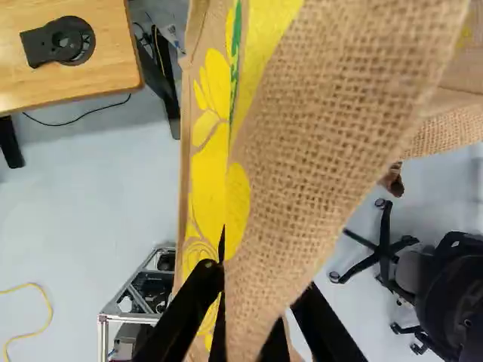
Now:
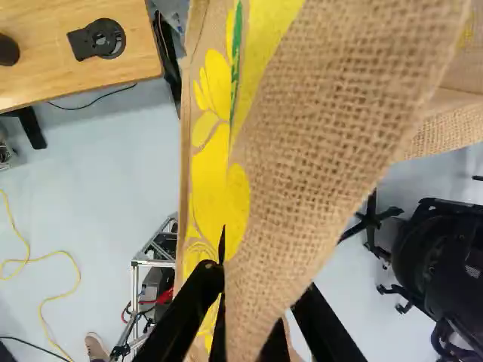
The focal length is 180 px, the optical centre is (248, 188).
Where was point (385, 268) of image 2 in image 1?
[399, 303]
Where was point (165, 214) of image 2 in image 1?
[152, 243]
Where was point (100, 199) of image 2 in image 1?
[79, 225]
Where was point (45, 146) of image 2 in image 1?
[22, 165]
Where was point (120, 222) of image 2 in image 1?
[100, 252]
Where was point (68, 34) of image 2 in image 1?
[21, 34]
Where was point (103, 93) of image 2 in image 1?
[89, 109]
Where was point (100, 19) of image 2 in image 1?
[64, 17]
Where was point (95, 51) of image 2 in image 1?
[54, 56]
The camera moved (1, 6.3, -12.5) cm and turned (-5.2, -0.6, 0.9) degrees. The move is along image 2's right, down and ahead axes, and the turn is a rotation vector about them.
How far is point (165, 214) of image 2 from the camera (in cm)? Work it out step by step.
Same point in image 1: (152, 243)
Lens distortion: small
Without the rotation = (152, 243) rotated by (5.2, 0.6, -0.9) degrees = (157, 227)
Shift in y = 227 - 214 = 13 px
Pixels from centre = 227 - 188 = 39 px
Depth = (focal length * move down - pixels from centre * move ahead) / shift = (180 * 6.3 - 39 * (-12.5)) / 13 = (1134 - (-487.5)) / 13 = 1621.5 / 13 = 124.7 cm
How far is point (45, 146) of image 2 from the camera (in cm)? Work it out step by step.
Same point in image 1: (22, 165)
Lens distortion: too large to triangulate
Estimated depth: about 104.8 cm
